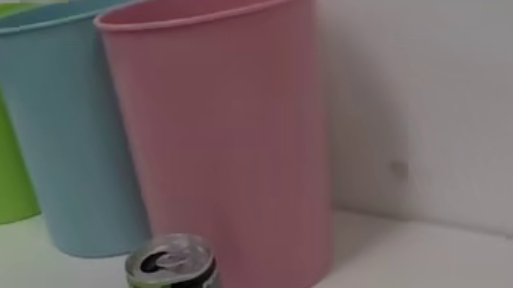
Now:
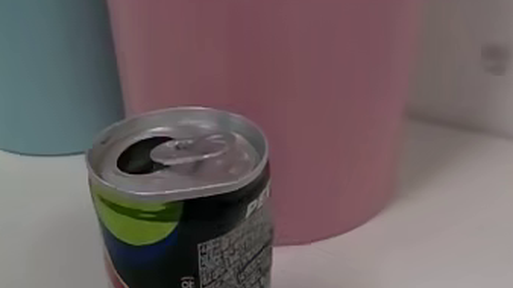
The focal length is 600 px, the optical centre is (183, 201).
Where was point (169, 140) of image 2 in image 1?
[165, 253]
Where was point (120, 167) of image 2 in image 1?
[142, 269]
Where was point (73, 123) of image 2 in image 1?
[118, 234]
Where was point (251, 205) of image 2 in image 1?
[205, 283]
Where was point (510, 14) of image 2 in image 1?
[401, 141]
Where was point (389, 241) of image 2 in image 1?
out of view
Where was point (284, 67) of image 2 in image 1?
[237, 200]
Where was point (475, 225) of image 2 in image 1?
[380, 284]
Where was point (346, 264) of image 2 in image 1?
out of view
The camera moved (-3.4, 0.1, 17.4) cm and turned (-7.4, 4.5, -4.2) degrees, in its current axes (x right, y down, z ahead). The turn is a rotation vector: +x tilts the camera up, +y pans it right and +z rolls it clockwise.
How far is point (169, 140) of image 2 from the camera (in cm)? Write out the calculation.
In image 1: (165, 253)
Lens distortion: small
With the camera's turn undone = (165, 253) rotated by (7.4, -4.5, 4.2) degrees = (117, 172)
Shift in x = 117 - 169 = -52 px
Pixels from centre = 117 - 183 = -66 px
Depth = (focal length · move right - pixels from centre · move ahead) / shift = (600 · (-3.4) - (-66) · 17.4) / (-52) = (-2040 - (-1148.4)) / (-52) = -891.6 / (-52) = 17.1 cm
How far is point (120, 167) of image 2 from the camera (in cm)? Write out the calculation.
In image 1: (142, 269)
Lens distortion: small
With the camera's turn undone = (142, 269) rotated by (7.4, -4.5, 4.2) degrees = (93, 187)
Shift in x = 93 - 120 = -27 px
Pixels from centre = 93 - 183 = -90 px
Depth = (focal length · move right - pixels from centre · move ahead) / shift = (600 · (-3.4) - (-90) · 17.4) / (-27) = (-2040 - (-1566)) / (-27) = -474 / (-27) = 17.6 cm
